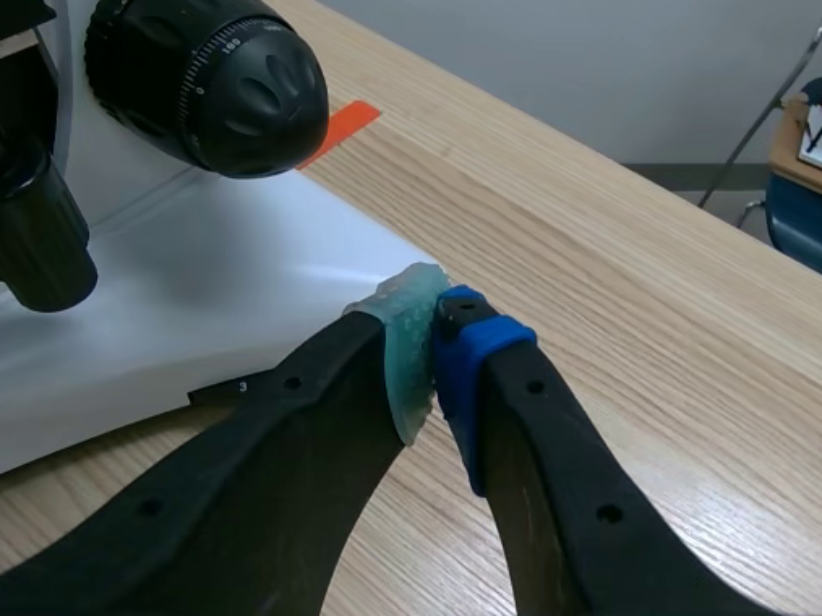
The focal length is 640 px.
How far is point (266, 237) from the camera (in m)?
0.246
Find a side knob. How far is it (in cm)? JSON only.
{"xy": [208, 67], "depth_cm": 17.0}
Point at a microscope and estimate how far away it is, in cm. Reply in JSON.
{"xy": [208, 261], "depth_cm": 23.4}
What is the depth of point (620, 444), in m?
0.279
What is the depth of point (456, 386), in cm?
10.9
